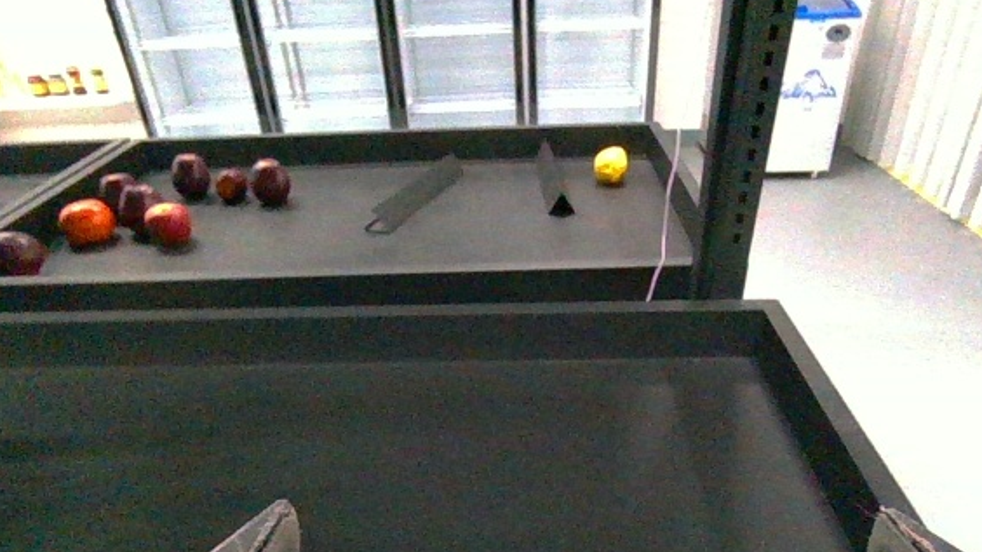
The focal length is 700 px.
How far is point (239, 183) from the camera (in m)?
1.40
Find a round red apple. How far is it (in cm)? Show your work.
Position in the image: (168, 220)
Endpoints: (145, 224), (190, 224)
Size in the image = 190 - 145 = 45 px
Physical size ~ 7.6 cm
Depth = focal length * physical size / size in the image = 700 * 7.6 / 45 = 118.2 cm
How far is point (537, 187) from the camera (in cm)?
142.7
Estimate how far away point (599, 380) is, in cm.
85.6
